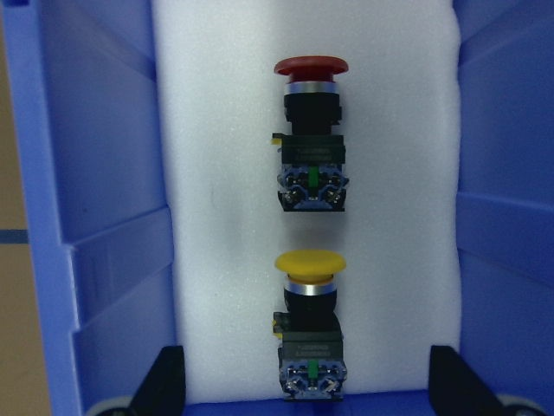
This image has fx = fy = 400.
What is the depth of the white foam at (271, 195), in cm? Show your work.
Real size ≈ 16.7 cm
Edge pixels: (169, 201), (456, 186)
Size in pixels = sqrt((456 - 169)^2 + (201 - 186)^2) = 287 px
Distance from the camera = focal length * real size / size in pixels = 400 * 16.7 / 287 = 23.3 cm
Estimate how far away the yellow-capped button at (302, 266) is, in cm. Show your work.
Real size ≈ 3.6 cm
Edge pixels: (277, 266), (344, 266)
Size in pixels = 344 - 277 = 67 px
Distance from the camera = focal length * real size / size in pixels = 400 * 3.6 / 67 = 21.5 cm
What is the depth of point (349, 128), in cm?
23.2
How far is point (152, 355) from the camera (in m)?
0.204
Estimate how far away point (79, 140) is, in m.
0.146
